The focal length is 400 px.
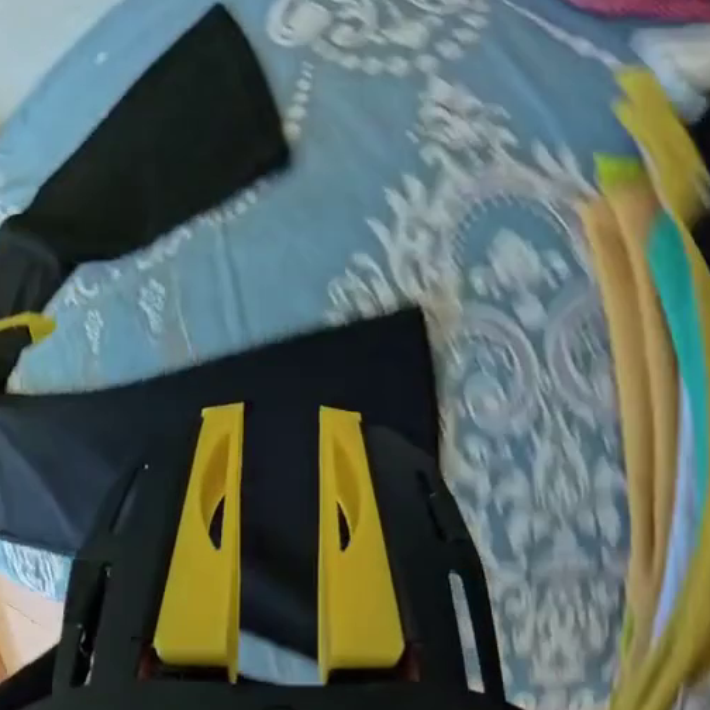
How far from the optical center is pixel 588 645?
0.663ft

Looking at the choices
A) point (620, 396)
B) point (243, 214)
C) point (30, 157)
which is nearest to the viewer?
point (620, 396)

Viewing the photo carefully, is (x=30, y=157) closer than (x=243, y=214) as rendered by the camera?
No

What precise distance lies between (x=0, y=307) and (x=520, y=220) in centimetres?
74.6

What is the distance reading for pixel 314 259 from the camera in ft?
0.977

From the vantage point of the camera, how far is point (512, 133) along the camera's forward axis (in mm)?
253

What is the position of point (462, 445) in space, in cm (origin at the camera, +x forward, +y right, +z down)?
(25.0, 7.1, 5.6)

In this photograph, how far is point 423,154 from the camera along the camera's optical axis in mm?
274

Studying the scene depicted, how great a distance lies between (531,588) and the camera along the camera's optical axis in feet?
0.730

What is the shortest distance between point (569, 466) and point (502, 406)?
5.7cm

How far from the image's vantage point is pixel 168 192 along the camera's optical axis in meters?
0.362

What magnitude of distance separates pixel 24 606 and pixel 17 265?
2.491 metres

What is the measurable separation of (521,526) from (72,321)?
1.695 feet

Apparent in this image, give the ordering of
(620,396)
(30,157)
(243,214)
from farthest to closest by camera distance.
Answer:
(30,157) > (243,214) > (620,396)

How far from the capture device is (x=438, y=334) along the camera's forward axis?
26.2 cm

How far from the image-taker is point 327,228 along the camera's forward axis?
11.64 inches

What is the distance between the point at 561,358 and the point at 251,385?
0.222 metres

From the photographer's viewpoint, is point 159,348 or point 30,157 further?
point 30,157

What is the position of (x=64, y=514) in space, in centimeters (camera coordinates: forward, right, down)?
(38.4, -36.8, 19.5)

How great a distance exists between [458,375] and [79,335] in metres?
0.425

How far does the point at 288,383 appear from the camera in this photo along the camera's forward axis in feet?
0.963

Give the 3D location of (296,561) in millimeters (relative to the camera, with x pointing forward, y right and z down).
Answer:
(272, -41, 156)

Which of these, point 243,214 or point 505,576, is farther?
point 243,214
